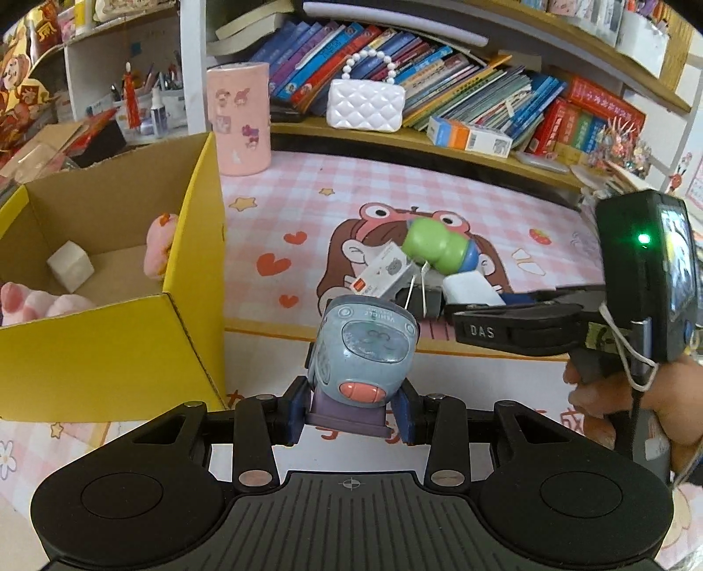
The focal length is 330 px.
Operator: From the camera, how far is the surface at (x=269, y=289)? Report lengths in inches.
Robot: Measured from the camera, the surface at (x=269, y=289) is 11.3 in away.
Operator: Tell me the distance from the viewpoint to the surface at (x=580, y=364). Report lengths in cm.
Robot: From the lens, the surface at (x=580, y=364) is about 14.9 cm away.
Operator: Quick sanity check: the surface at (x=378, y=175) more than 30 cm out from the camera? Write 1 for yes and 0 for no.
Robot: 1
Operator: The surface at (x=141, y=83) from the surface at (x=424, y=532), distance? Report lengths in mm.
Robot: The vector from the surface at (x=141, y=83) to the surface at (x=424, y=532) has a length of 929 mm.
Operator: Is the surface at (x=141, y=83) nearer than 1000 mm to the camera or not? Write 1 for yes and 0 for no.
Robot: 1
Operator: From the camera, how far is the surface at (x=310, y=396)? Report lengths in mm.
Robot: Relative to the camera, the surface at (x=310, y=396) sits at a depth of 126 mm.
